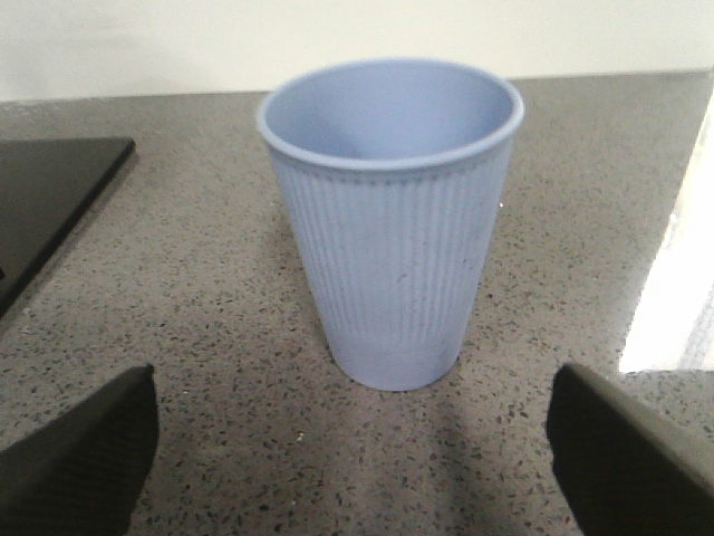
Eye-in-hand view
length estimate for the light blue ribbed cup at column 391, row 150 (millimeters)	109
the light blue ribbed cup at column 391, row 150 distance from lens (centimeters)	21.3
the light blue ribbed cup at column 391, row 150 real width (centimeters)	6.7
